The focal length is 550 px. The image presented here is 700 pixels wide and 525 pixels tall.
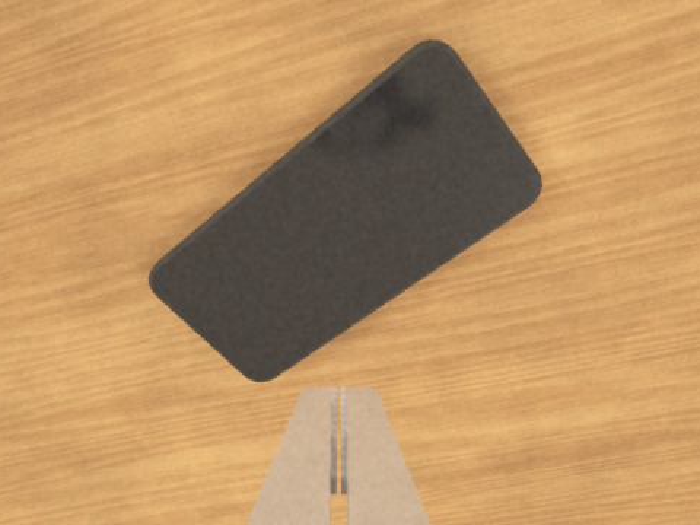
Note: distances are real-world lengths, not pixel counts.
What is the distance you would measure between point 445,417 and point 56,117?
0.693ft

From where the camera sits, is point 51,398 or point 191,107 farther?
point 51,398

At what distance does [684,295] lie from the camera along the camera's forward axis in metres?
0.23

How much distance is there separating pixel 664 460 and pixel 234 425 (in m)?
0.21

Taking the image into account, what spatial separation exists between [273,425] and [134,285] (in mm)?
95

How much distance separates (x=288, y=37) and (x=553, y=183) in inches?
4.42

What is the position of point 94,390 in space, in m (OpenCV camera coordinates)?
(-0.123, 0.061, 0.261)

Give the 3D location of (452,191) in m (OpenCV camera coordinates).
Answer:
(0.038, -0.026, 0.206)

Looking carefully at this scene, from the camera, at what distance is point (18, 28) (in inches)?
7.47

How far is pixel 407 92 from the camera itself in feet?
0.62

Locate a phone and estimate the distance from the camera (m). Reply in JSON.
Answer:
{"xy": [350, 216], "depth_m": 0.211}

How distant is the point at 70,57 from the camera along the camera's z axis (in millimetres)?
194

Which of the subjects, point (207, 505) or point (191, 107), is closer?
point (191, 107)

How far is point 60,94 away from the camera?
0.20 m

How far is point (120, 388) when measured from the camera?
0.855ft

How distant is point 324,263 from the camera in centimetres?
22.0

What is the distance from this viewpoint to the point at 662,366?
0.25 meters
